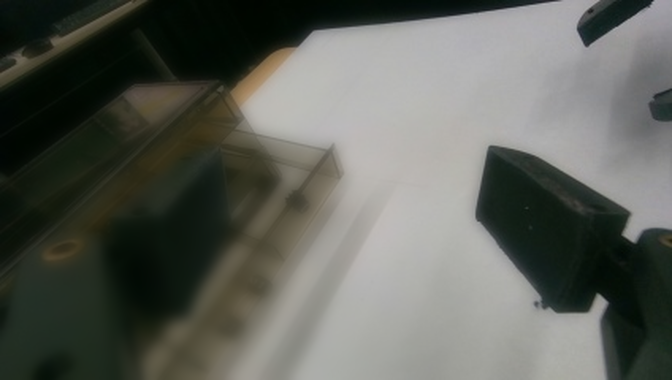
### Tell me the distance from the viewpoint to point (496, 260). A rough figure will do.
29 cm

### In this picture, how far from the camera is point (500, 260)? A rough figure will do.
29 cm

